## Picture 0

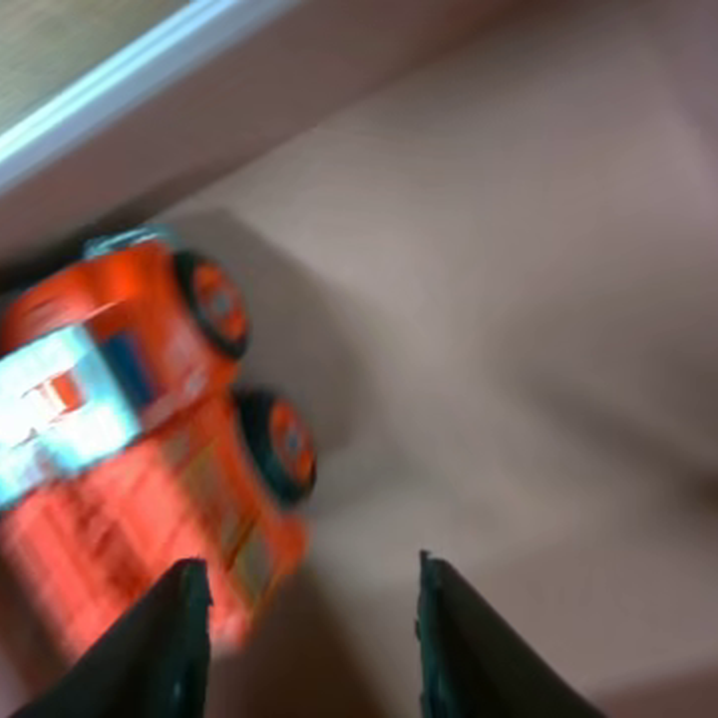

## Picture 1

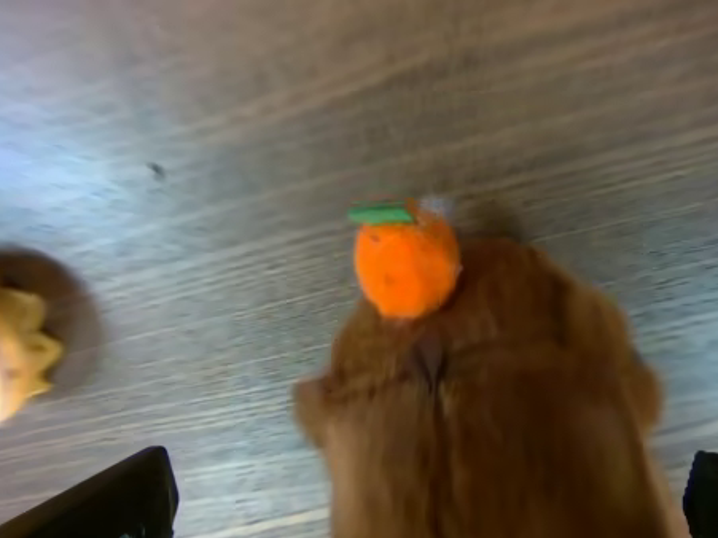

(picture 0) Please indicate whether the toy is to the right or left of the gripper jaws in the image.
left
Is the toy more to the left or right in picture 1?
right
